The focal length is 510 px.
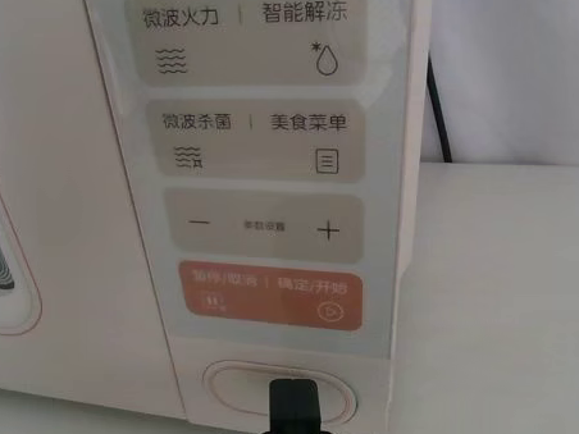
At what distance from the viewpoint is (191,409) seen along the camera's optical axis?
19.5 cm

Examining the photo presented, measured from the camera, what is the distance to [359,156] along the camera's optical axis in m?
0.13

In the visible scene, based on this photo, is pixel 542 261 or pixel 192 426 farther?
pixel 542 261

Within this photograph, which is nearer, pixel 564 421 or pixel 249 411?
pixel 249 411

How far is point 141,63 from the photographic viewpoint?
0.409 ft

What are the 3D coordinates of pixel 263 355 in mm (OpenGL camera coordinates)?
(-9, -47, -171)

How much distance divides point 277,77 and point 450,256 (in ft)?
0.74

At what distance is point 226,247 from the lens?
0.491 ft

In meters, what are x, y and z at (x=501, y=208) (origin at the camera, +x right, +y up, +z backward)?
(0.147, 0.006, -0.356)

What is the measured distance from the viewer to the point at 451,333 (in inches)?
10.27

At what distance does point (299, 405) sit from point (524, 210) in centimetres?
26.4

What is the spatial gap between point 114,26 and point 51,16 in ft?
0.06

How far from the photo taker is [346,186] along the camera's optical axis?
0.432 ft

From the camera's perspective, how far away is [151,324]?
175 mm

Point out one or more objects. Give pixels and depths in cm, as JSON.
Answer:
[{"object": "button", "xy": [244, 389], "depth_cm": 18.3}]

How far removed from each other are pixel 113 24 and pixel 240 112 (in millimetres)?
37

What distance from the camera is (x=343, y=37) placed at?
4.44 inches

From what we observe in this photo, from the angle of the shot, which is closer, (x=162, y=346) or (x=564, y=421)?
(x=162, y=346)
